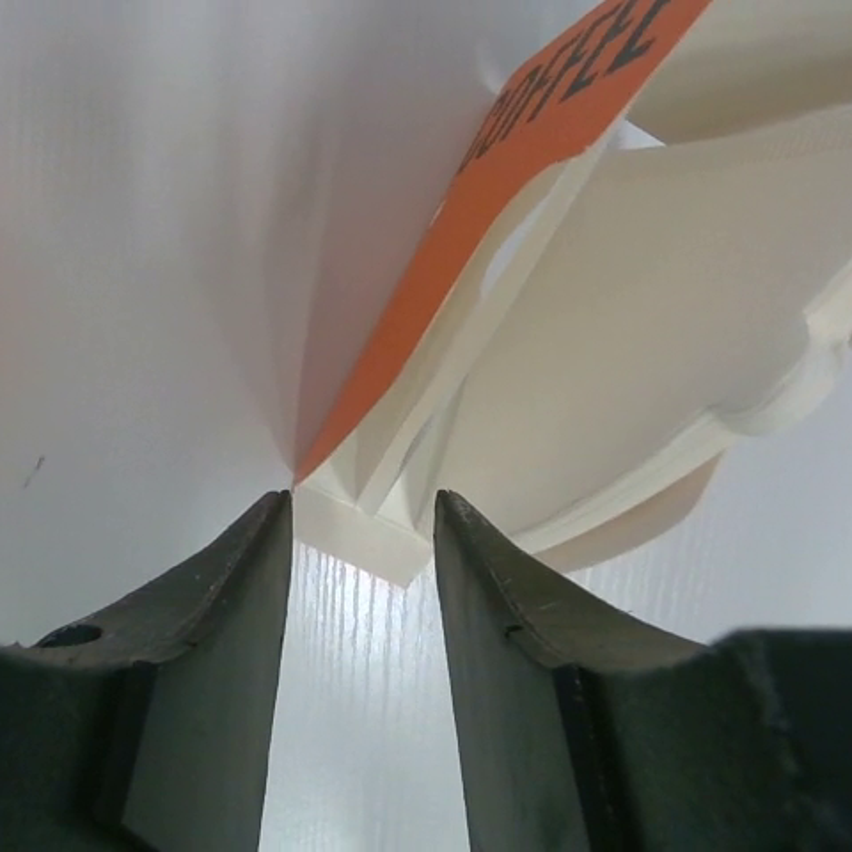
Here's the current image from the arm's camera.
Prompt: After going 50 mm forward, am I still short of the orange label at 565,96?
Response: no

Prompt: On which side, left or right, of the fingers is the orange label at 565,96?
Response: Right, judging by the image.

